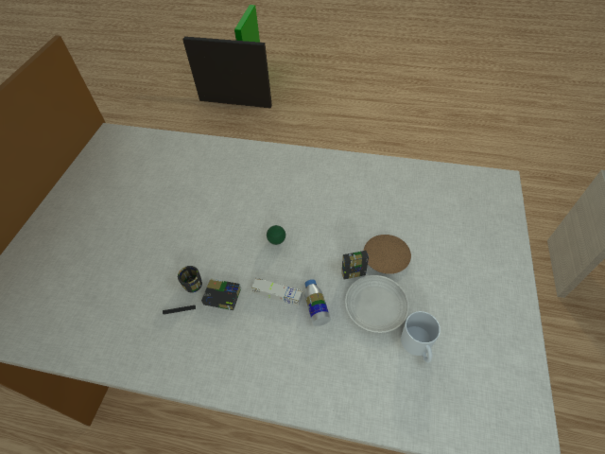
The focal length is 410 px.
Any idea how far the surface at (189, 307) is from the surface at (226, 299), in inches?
About 4.0 in
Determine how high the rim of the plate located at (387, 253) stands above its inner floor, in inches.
About 0.3 in
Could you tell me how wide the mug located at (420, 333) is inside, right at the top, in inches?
About 2.9 in
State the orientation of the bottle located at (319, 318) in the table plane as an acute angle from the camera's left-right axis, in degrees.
About 76 deg
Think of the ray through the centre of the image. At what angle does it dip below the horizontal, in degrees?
About 53 deg
